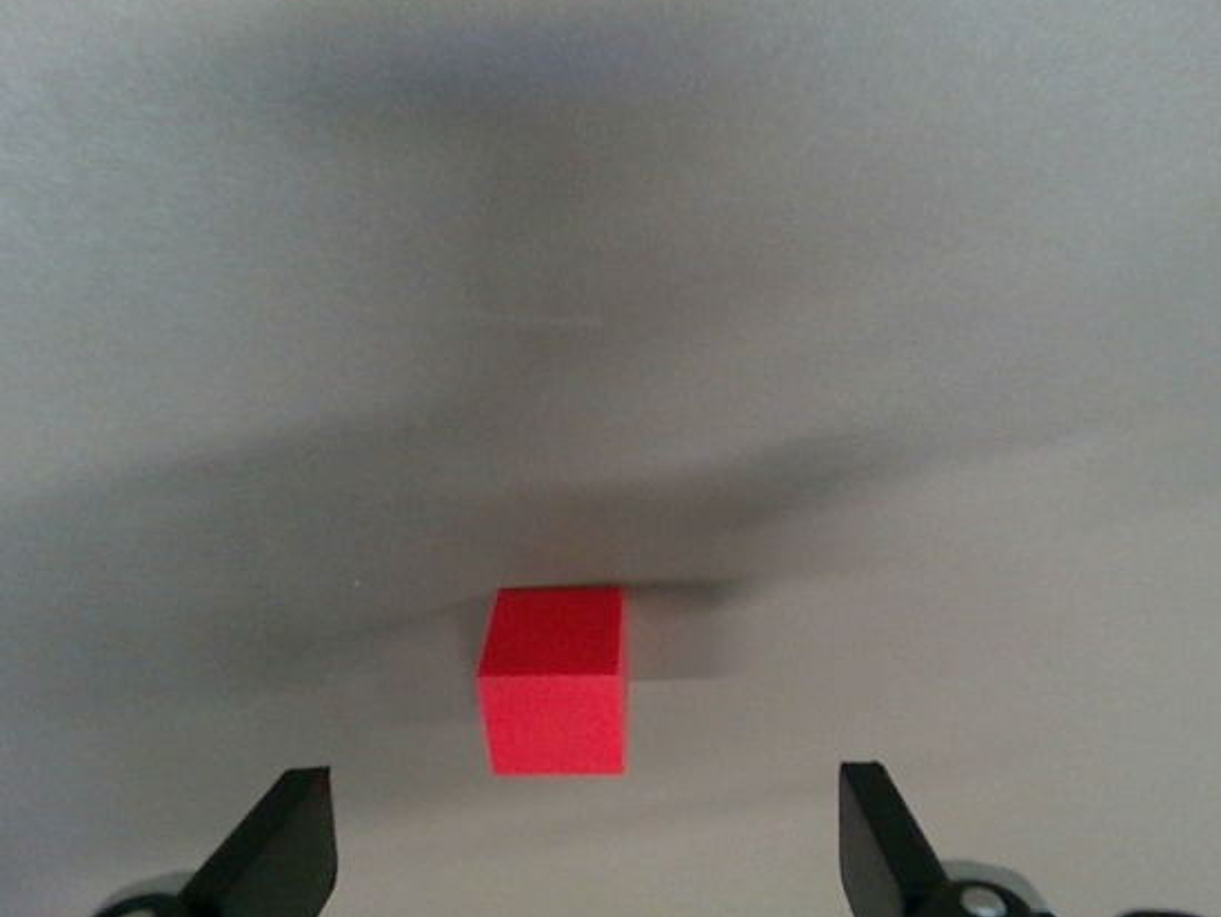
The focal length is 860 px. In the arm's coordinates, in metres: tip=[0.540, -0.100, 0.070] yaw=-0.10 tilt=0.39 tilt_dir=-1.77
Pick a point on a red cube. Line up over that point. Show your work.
Red cube: pixel (553, 676)
Spot straight below the gripper: (611, 554)
Error right in the image ≈ -0.012 m
Error up in the image ≈ -0.013 m
Image right, in the arm's axes = (cos(yaw), sin(yaw)) = (cos(-0.10), sin(-0.10)) = (0.995, -0.100)
Image up, in the arm's axes = (-sin(yaw), cos(yaw)) = (0.100, 0.995)
Move = error right · image right + error up · image up = -0.012 · (0.995, -0.100) + (-0.013) · (0.100, 0.995) = (-0.013, -0.012) m
New position = tip + move = (0.540, -0.100) + (-0.013, -0.012) = (0.527, -0.112) m
Distance to move = √((-0.013)² + (-0.012)²) = 0.018 m
Lined up to begin with (within 0.02 m)? 0.018 < 0.02, so yes
